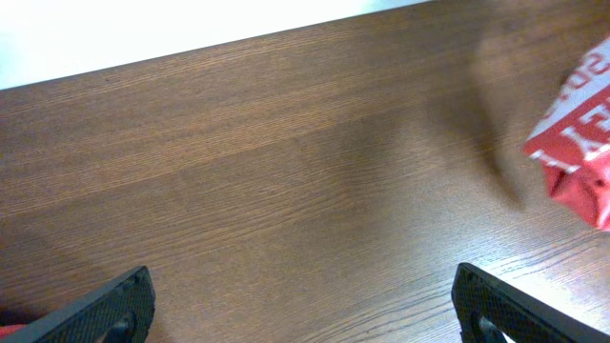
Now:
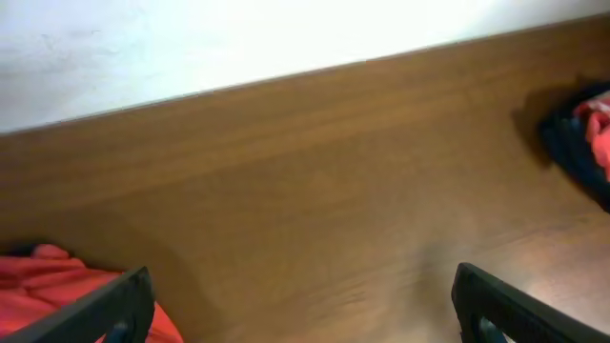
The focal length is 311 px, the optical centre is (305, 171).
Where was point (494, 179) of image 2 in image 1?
[540, 172]
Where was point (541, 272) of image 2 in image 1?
[590, 287]
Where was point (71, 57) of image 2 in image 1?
out of view
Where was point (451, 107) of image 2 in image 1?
[491, 74]
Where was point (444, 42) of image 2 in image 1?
out of view
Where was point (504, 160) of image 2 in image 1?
hidden
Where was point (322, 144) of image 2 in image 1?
[324, 128]
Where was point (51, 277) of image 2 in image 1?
out of view
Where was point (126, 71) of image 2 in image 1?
[19, 24]
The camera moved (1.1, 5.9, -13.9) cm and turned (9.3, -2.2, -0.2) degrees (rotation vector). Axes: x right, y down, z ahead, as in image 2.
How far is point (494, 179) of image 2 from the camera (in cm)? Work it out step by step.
In image 1: (540, 172)
Lens distortion: small
With the camera's turn undone = (540, 172) rotated by (-9.3, 2.2, 0.2) degrees = (563, 225)
Disparity in x = 563 - 494 = 69 px
Pixels from centre = 563 - 305 = 258 px
Depth = (focal length · move right - pixels from centre · move ahead) / disparity = (311 · 1.1 - 258 · (-13.9)) / 69 = (342.1 - (-3586.2)) / 69 = 3928.3 / 69 = 56.9 cm
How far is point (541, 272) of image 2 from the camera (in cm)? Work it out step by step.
In image 1: (590, 287)
Lens distortion: small
With the camera's turn undone = (590, 287) rotated by (-9.3, 2.2, 0.2) degrees = (637, 356)
Disparity in x = 637 - 541 = 96 px
Pixels from centre = 637 - 305 = 332 px
Depth = (focal length · move right - pixels from centre · move ahead) / disparity = (311 · 1.1 - 332 · (-13.9)) / 96 = (342.1 - (-4614.8)) / 96 = 4956.9 / 96 = 51.6 cm
